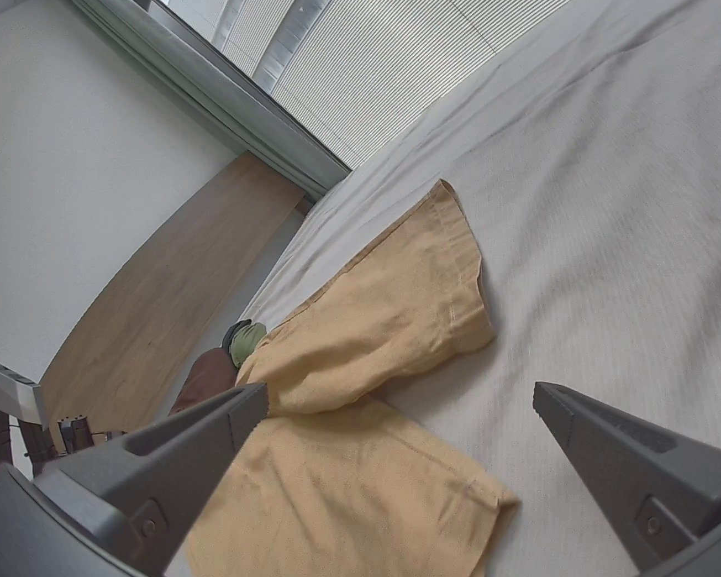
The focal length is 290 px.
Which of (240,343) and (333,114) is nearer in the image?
(240,343)

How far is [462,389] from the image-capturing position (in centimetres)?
15.6

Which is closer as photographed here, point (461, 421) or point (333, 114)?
point (461, 421)

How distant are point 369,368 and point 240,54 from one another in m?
1.577

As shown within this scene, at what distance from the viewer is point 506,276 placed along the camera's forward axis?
174 millimetres

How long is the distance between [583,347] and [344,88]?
1.291 meters

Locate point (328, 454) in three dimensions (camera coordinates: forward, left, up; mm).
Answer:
(211, 27, -128)

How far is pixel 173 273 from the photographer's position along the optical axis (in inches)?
40.16

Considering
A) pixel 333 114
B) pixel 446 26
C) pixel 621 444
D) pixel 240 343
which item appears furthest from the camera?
pixel 333 114

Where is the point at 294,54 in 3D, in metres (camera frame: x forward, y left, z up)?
(0.991, 0.324, 0.996)

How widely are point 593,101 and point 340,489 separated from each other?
0.386 meters

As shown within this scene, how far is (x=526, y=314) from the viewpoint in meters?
0.146

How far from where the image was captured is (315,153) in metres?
1.266

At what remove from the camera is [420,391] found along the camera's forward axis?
180 millimetres

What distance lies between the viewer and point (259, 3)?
0.834 m

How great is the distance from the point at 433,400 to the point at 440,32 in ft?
3.790

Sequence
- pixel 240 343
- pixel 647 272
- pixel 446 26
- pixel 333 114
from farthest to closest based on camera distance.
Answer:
pixel 333 114, pixel 446 26, pixel 240 343, pixel 647 272

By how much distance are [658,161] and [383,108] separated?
117.3 cm

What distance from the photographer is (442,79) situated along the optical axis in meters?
0.878

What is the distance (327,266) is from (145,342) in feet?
2.689

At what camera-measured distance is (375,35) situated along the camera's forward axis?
0.829 m

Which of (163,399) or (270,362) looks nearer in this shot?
(270,362)

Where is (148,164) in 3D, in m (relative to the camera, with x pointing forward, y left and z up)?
(1.095, 0.998, 0.522)
